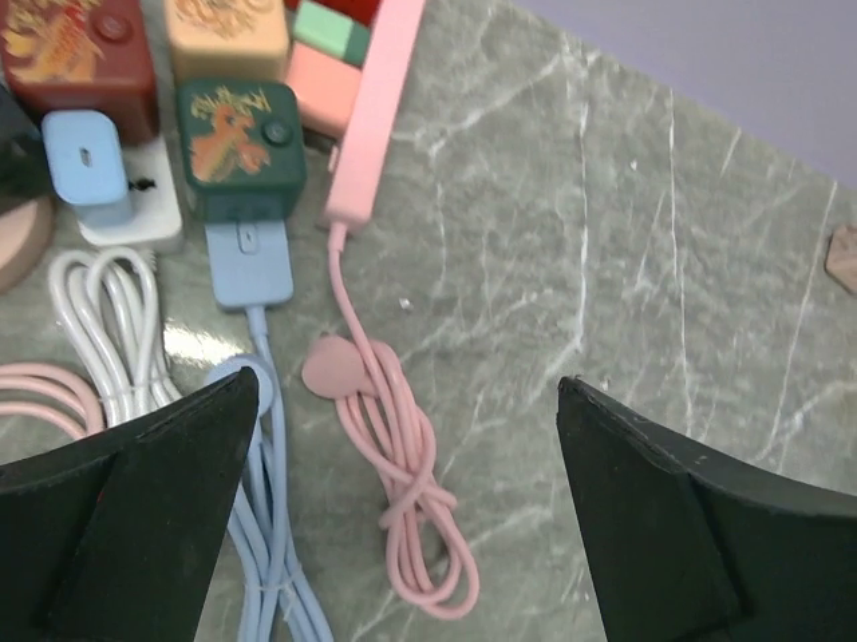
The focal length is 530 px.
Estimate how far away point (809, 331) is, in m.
0.52
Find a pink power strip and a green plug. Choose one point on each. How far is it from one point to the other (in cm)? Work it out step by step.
Pink power strip: pixel (358, 159), depth ≈ 31.2 cm
Green plug: pixel (239, 126), depth ≈ 24.7 cm
Gap across the image ≈ 4.8 cm
Depth gap = 31.2 - 24.7 = 6.5 cm
Straight-line distance = √(gap across the image² + depth gap²) = √(4.8² + 6.5²) = 8.1 cm
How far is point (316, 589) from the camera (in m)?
0.32
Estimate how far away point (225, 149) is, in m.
0.24
